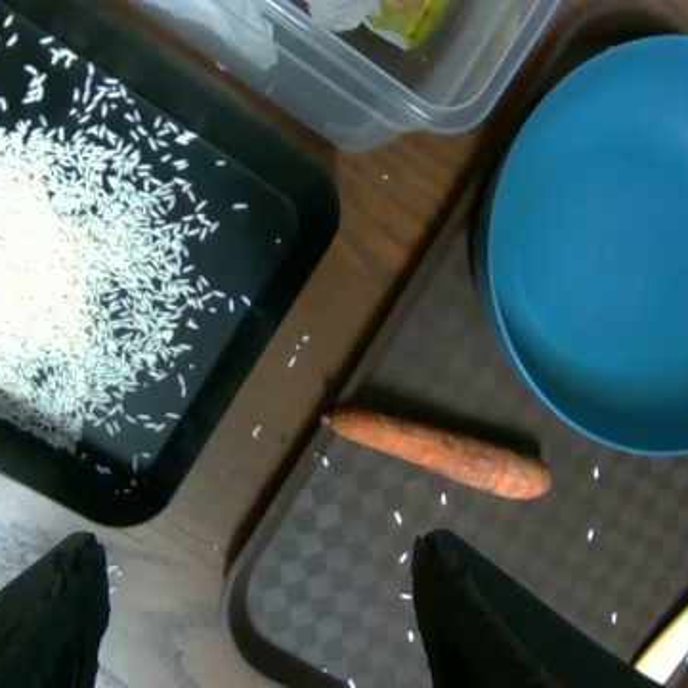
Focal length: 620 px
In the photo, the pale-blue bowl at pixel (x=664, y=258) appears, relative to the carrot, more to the right.
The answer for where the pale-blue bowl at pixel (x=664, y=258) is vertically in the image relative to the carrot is up.
